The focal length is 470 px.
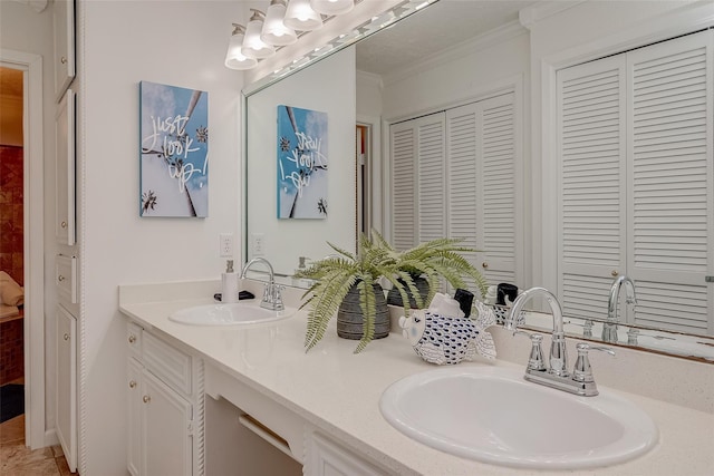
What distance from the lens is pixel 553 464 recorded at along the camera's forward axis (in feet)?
2.11

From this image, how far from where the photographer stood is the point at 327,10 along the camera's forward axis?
1.68m

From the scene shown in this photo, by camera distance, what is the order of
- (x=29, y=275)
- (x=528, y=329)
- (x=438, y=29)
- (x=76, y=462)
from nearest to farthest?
(x=528, y=329), (x=438, y=29), (x=76, y=462), (x=29, y=275)

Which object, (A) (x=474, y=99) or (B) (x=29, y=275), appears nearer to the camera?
(A) (x=474, y=99)

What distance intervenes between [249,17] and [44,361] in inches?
81.9

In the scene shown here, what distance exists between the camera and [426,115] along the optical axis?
56.4 inches

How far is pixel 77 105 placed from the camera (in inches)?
77.1

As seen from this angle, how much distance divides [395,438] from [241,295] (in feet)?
5.05

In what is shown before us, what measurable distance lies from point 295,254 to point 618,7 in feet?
4.86

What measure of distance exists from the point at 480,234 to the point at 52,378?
2384 mm

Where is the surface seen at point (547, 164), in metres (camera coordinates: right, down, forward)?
(0.46, -0.18, 1.14)

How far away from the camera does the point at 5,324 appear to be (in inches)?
143

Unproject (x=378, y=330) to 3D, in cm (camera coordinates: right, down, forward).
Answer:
(6, 27, 139)

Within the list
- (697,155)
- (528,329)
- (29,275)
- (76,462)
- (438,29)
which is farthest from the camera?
(29,275)

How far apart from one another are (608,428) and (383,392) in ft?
1.31

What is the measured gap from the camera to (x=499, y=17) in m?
1.25

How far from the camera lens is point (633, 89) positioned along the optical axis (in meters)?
0.98

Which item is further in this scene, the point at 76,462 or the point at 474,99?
the point at 76,462

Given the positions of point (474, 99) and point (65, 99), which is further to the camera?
point (65, 99)

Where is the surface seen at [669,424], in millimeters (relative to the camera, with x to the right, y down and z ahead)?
(526, 313, 798)

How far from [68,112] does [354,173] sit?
4.13 ft

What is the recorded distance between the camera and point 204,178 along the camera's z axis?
7.28 feet

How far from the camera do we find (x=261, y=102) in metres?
2.26
